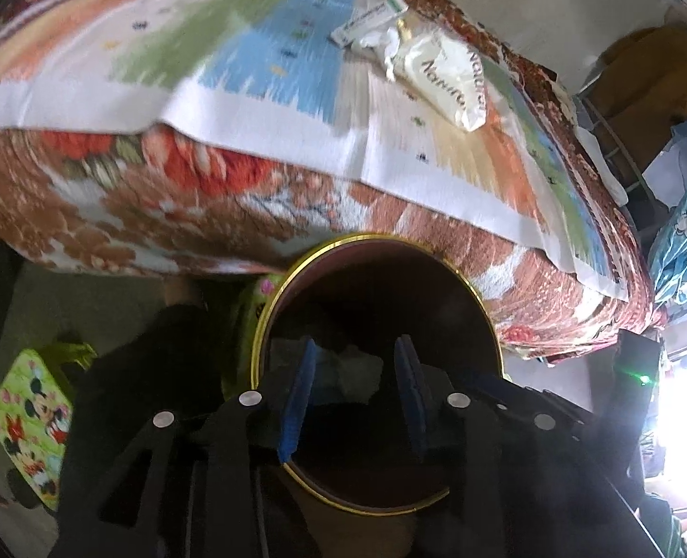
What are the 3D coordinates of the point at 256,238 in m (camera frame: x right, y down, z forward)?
(-0.083, -0.038, 0.268)

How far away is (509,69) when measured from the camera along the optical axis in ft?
2.596

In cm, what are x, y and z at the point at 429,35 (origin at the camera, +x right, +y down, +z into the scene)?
(9.8, -28.8, 24.7)

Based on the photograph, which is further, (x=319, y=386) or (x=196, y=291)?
(x=196, y=291)

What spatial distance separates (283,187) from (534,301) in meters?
0.358

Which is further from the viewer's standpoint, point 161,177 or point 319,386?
point 319,386

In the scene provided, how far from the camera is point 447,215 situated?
0.816ft

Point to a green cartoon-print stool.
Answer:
[31,417]

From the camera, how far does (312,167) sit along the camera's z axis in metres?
0.205

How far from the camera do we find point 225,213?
0.769 ft

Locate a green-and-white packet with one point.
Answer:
(370, 21)

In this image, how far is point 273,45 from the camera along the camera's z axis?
0.756 feet

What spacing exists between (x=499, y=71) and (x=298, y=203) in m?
0.962

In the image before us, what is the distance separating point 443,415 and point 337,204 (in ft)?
0.612

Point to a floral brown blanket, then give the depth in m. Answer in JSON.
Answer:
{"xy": [207, 197], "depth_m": 0.214}

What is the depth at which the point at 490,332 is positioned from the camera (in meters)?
0.279

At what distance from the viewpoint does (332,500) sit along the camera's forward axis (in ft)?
0.533

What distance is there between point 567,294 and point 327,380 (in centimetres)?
39.6

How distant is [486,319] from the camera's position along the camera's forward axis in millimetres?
281

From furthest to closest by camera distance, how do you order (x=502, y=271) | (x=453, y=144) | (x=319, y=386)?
(x=319, y=386) → (x=502, y=271) → (x=453, y=144)
